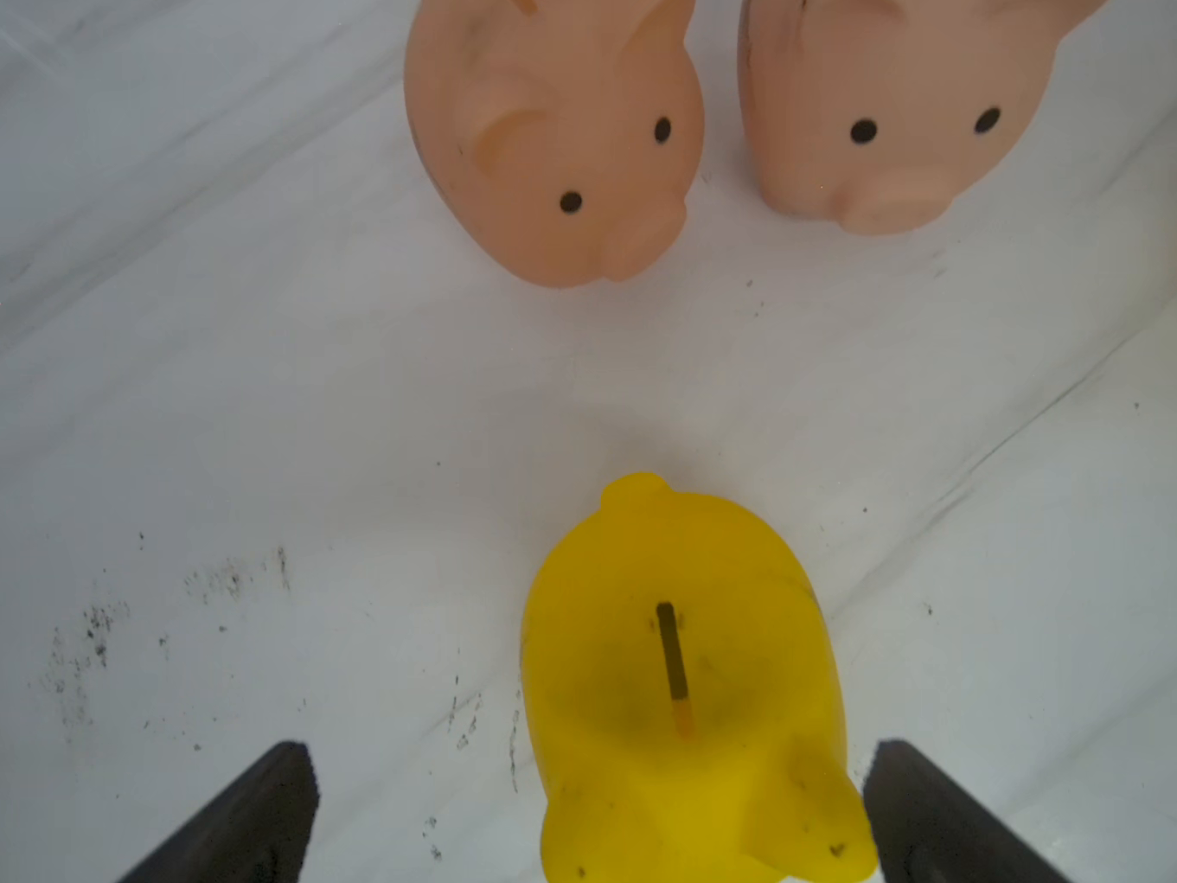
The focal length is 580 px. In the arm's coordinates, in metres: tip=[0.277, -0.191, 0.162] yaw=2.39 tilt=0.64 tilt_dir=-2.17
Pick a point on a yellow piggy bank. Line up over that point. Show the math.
Yellow piggy bank: pixel (679, 668)
Spot straight below the gripper: (620, 692)
Gap right in the picture ~ 0.015 m
Gap up in the picture ~ 0.006 m
Picture right, in the arm's axes = (cos(yaw), sin(yaw)) = (cos(2.39), sin(2.39)) = (-0.731, 0.683)
Picture up, in the arm's axes = (-sin(yaw), cos(yaw)) = (-0.683, -0.731)
Move = gap right * picture right + gap up * picture up = 0.015 * (-0.731, 0.683) + 0.006 * (-0.683, -0.731) = (-0.015, 0.006) m
Goal = tip + move = (0.277, -0.191) + (-0.015, 0.006) = (0.262, -0.185) m
Distance to move = sqrt((-0.015)**2 + 0.006**2) = 0.016 m
Lined up before moving (within 0.02 m)? 0.016 < 0.02, so yes
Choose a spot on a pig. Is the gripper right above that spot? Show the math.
Pig: pixel (552, 80)
Spot straight below the gripper: (620, 692)
Gap right in the picture ~ -0.016 m
Gap up in the picture ~ 0.161 m
Picture right, in the arm's axes = (cos(yaw), sin(yaw)) = (cos(2.39), sin(2.39)) = (-0.731, 0.683)
Picture up, in the arm's axes = (-sin(yaw), cos(yaw)) = (-0.683, -0.731)
Move = gap right * picture right + gap up * picture up = -0.016 * (-0.731, 0.683) + 0.161 * (-0.683, -0.731) = (-0.098, -0.129) m
Goal = tip + move = (0.277, -0.191) + (-0.098, -0.129) = (0.179, -0.320) m
Distance to move = sqrt((-0.098)**2 + (-0.129)**2) = 0.162 m
Lined up (within 0.02 m)? 0.162 >= 0.02, so no
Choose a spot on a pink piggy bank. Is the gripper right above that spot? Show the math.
Pink piggy bank: pixel (898, 41)
Spot straight below the gripper: (620, 692)
Gap right in the picture ~ 0.083 m
Gap up in the picture ~ 0.168 m
Picture right, in the arm's axes = (cos(yaw), sin(yaw)) = (cos(2.39), sin(2.39)) = (-0.731, 0.683)
Picture up, in the arm's axes = (-sin(yaw), cos(yaw)) = (-0.683, -0.731)
Move = gap right * picture right + gap up * picture up = 0.083 * (-0.731, 0.683) + 0.168 * (-0.683, -0.731) = (-0.175, -0.066) m
Goal = tip + move = (0.277, -0.191) + (-0.175, -0.066) = (0.102, -0.257) m
Distance to move = sqrt((-0.175)**2 + (-0.066)**2) = 0.187 m
Lined up (within 0.02 m)? 0.187 >= 0.02, so no
